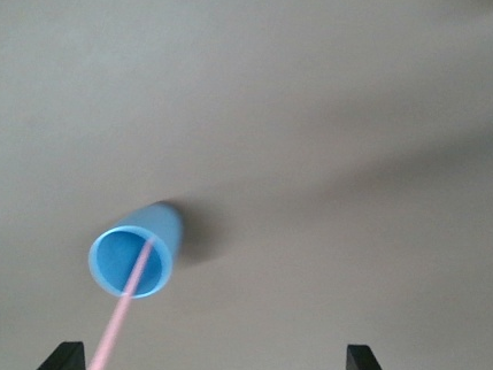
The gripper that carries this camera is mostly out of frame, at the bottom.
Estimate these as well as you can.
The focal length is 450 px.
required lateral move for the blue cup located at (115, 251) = Left.
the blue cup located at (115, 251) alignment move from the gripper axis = Left by 13.3 centimetres / down by 4.1 centimetres.
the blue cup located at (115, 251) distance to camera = 48.4 centimetres.
